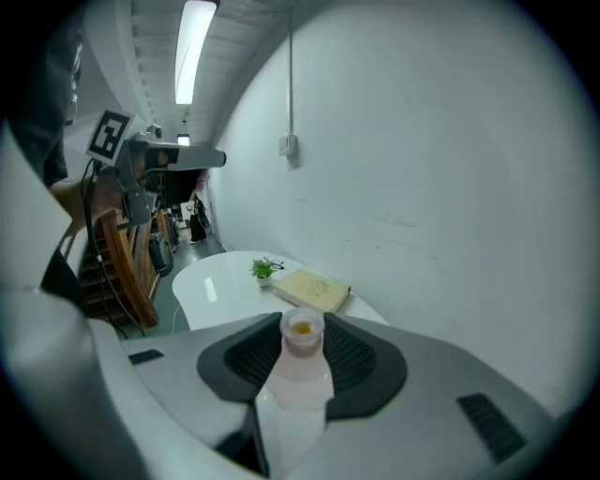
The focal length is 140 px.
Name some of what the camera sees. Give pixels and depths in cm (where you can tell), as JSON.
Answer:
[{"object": "small container", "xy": [301, 375]}, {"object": "white table", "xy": [220, 287], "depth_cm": 51.7}]

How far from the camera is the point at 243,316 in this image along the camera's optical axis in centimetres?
38.8

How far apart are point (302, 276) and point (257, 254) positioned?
1.363ft

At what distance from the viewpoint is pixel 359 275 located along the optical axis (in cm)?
47.4

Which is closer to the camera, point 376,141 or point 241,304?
point 376,141

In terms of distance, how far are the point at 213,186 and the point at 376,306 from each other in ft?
10.601

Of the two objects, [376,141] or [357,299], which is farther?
[357,299]

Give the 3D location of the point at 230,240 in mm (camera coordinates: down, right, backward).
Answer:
(-6, -1097, -2058)

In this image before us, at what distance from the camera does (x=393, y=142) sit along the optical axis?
0.294m

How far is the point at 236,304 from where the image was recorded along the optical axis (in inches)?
17.24

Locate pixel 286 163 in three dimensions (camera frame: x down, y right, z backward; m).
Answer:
(-0.389, -0.073, -0.657)

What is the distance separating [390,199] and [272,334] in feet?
1.357

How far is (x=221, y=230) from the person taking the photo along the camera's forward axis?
8.186 feet

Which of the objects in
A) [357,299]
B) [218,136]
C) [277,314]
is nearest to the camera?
[277,314]

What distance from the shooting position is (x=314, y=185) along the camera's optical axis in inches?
21.65

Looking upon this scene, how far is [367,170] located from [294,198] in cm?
36.8

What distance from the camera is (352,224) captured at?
458mm

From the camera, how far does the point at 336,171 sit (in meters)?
0.457
